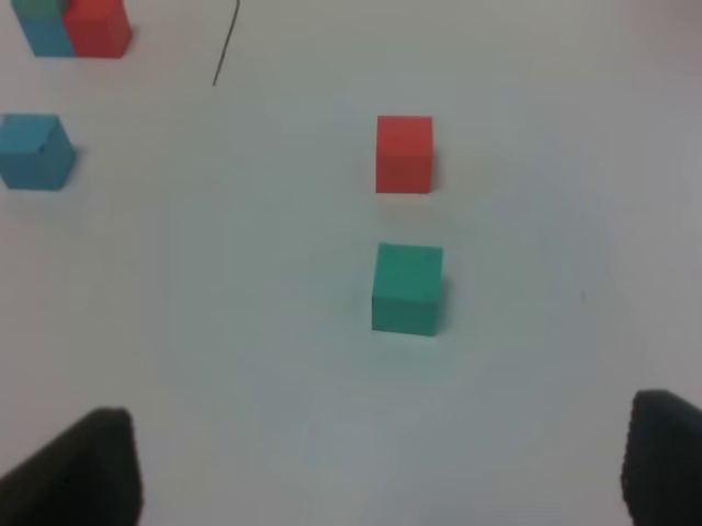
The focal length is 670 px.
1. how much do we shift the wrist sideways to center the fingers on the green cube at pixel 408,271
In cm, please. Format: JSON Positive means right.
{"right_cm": 3.8}
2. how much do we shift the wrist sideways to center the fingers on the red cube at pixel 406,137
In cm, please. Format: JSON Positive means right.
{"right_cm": 4.6}
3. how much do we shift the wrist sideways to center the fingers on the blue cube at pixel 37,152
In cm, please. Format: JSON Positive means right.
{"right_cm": -21.0}
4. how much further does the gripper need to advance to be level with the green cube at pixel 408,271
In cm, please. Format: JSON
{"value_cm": 26.4}
